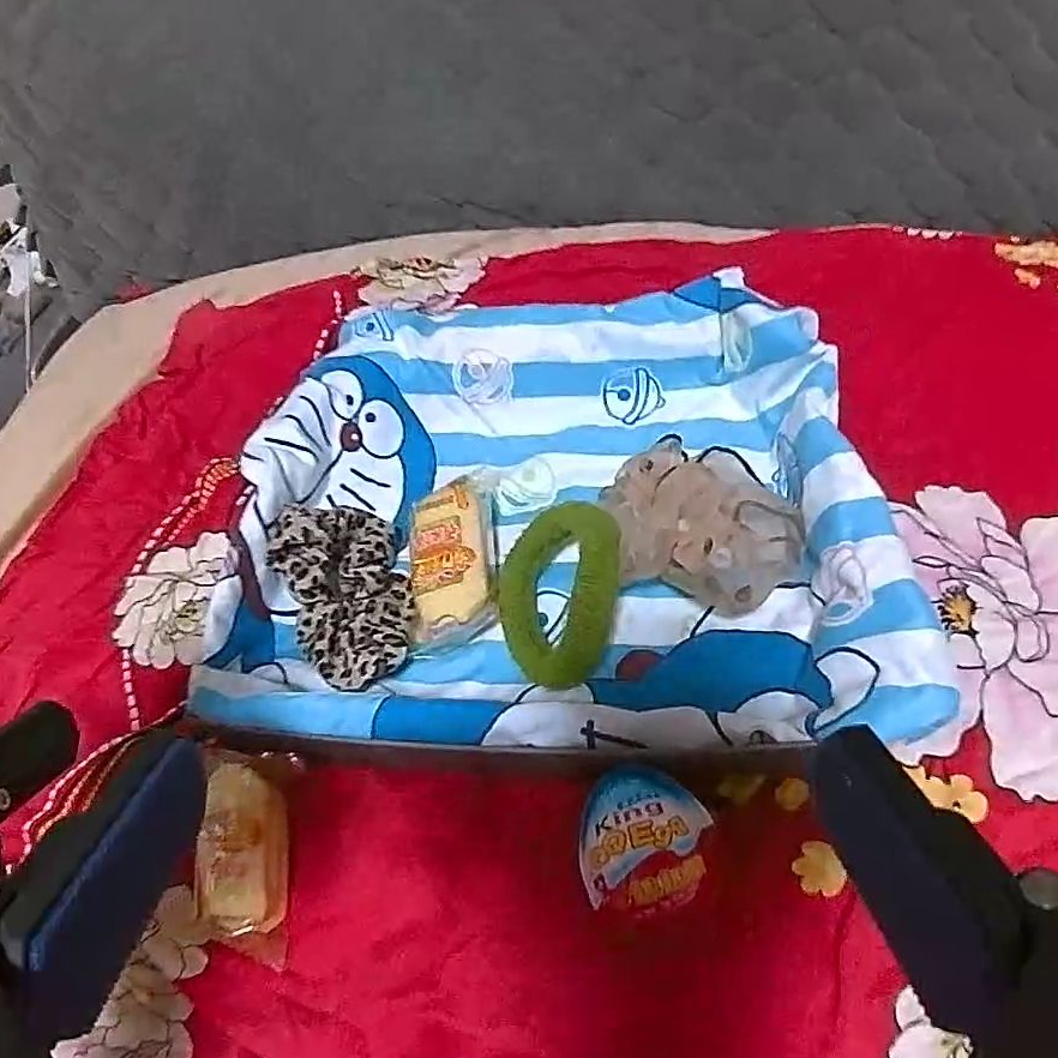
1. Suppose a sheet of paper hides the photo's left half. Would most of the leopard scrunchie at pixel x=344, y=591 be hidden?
yes
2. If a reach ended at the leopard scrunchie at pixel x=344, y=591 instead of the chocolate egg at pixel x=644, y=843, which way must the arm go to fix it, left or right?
right
